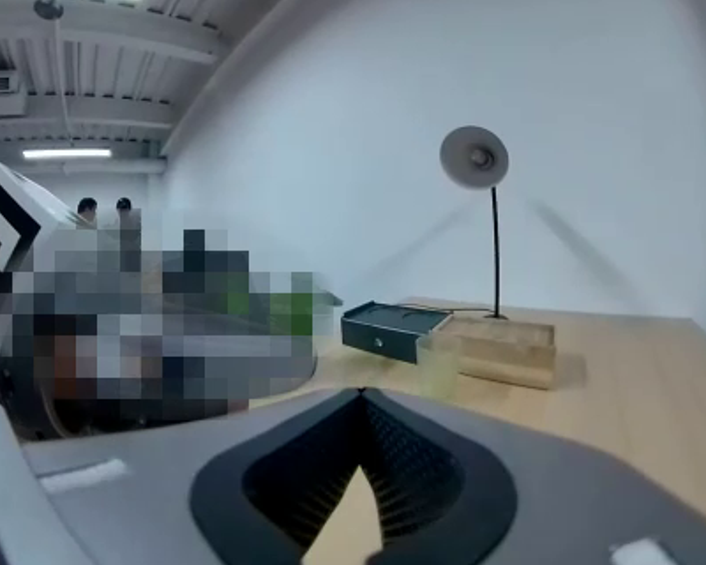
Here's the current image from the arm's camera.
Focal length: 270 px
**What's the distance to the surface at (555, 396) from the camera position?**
0.36 m from the camera.

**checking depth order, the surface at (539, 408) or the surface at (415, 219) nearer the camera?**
That would be the surface at (539, 408).

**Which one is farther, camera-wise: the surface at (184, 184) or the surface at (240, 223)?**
The surface at (184, 184) is more distant.

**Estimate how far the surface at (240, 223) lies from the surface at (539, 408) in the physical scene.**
Around 2.03 m, point to point.

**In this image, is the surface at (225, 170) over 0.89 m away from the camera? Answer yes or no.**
Yes

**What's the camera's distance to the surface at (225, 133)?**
About 1.95 m from the camera.

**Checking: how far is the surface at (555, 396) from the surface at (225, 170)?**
Straight line: 2.46 m.

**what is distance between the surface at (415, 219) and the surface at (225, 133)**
Somewhere around 1.93 m.

